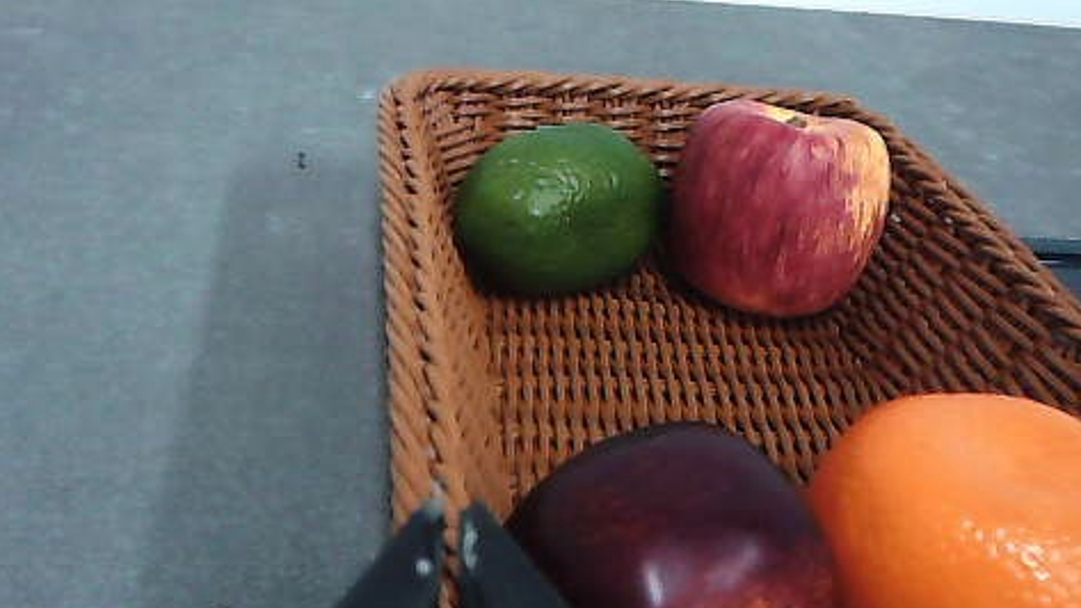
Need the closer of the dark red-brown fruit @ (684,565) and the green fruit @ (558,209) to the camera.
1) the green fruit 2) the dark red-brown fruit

2) the dark red-brown fruit

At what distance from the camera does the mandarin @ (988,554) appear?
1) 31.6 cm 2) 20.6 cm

2) 20.6 cm

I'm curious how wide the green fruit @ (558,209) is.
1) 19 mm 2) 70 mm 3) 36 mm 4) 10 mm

2) 70 mm

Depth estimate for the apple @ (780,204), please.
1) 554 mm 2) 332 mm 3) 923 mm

2) 332 mm

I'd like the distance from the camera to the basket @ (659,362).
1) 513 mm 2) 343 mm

2) 343 mm

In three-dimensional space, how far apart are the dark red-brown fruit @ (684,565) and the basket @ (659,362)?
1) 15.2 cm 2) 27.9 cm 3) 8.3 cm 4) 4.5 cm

1) 15.2 cm

